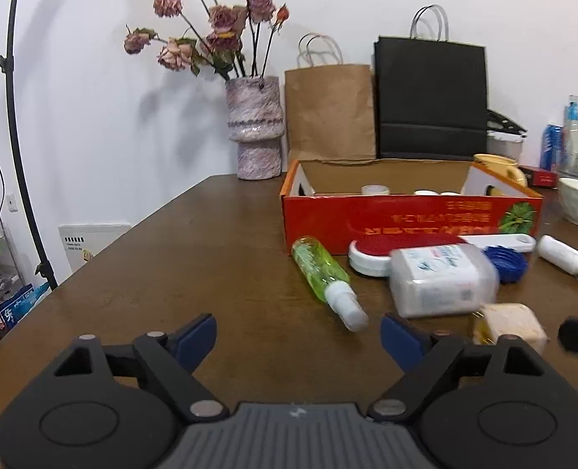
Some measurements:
How much distance separates the camera from the spot at (361, 60) (centimetres)? Number only.
Answer: 65.4
Distance from camera to the spot at (94, 58) minus distance to the spot at (503, 331): what is it (centimetres)? Number only.
Answer: 57.9
Distance, the spot at (517, 160) to the spot at (32, 189) (centimetres)? Number only.
Answer: 167.4
